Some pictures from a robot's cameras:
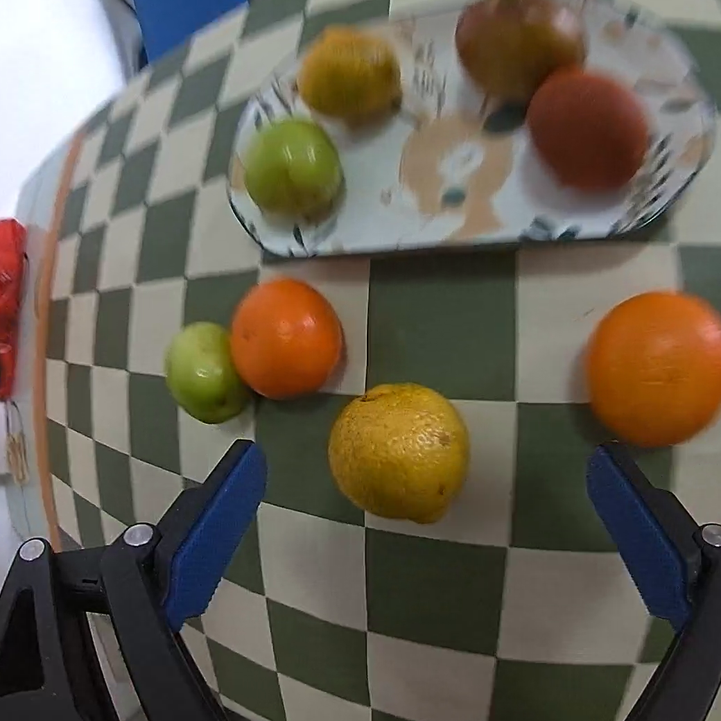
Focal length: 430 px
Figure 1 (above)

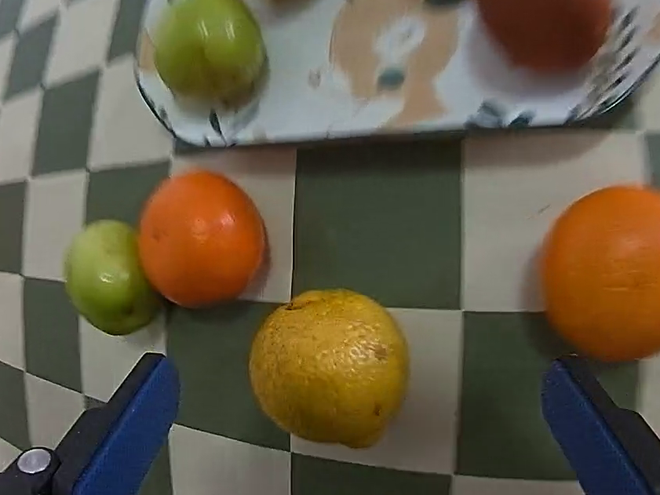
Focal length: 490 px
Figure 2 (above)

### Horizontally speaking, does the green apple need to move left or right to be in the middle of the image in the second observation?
Right

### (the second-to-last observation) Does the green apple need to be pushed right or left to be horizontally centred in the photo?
Right

